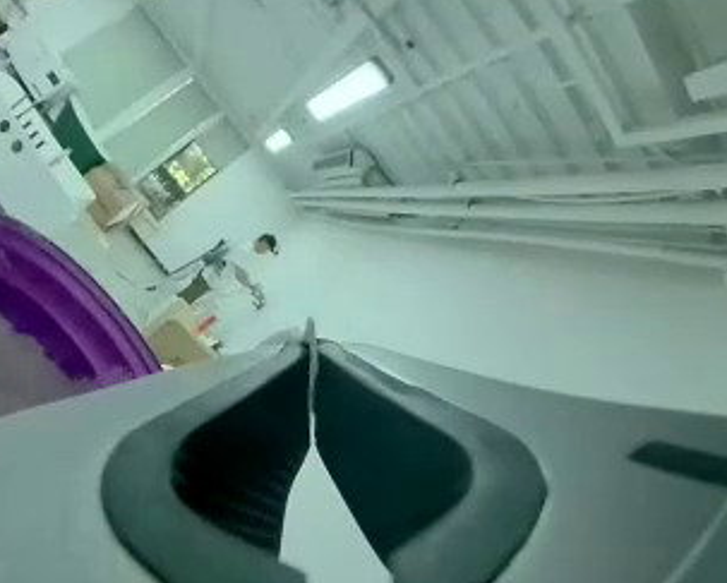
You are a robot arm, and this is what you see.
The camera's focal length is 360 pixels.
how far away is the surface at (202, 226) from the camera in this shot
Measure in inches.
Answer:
186 in, roughly.
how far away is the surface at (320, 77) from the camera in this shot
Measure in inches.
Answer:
101 in, roughly.
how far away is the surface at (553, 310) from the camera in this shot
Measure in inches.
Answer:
71 in, roughly.
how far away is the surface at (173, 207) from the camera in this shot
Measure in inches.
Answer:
177 in, roughly.
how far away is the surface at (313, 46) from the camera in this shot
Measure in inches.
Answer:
101 in, roughly.
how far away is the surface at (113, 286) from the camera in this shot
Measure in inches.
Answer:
130 in, roughly.
